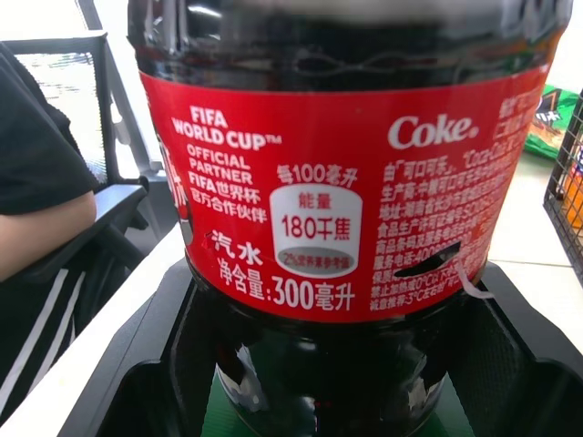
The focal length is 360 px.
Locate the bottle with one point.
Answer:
(346, 182)

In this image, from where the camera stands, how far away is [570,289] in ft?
0.79

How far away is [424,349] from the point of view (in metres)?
0.07

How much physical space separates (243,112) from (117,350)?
4.4 cm

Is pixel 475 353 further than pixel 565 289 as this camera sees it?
No

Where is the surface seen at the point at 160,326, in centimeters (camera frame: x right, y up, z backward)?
(-2.2, -1.8, -6.1)

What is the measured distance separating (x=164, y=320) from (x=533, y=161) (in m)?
0.43

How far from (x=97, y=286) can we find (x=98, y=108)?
13.41 inches

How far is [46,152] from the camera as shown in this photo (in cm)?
41.8

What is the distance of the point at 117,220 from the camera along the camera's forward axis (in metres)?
0.60

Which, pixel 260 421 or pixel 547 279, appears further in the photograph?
pixel 547 279

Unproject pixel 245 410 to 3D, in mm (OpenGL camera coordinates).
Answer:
(-10, -43, -80)

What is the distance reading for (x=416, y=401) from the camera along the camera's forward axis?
72 millimetres

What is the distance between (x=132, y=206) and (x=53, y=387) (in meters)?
0.46

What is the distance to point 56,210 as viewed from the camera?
448 mm

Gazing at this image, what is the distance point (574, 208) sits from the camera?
271 mm

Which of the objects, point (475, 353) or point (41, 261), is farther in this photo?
point (41, 261)

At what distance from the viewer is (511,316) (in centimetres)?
6.2
